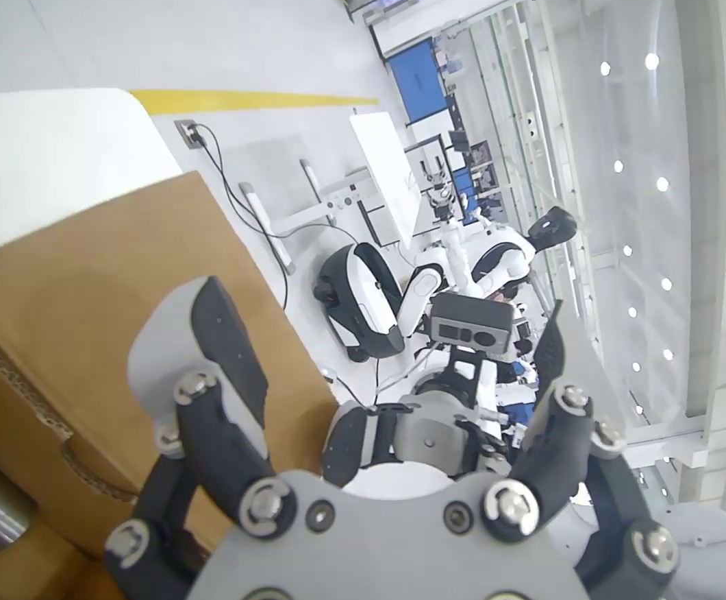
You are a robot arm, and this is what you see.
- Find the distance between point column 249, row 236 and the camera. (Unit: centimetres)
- 156.3 centimetres
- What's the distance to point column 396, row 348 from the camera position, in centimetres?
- 193.9 centimetres
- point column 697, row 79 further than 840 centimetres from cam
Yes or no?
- No
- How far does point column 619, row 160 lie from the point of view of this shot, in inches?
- 233.0 inches
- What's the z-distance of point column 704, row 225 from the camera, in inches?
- 185.1 inches
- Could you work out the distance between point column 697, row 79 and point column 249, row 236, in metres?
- 7.017 metres
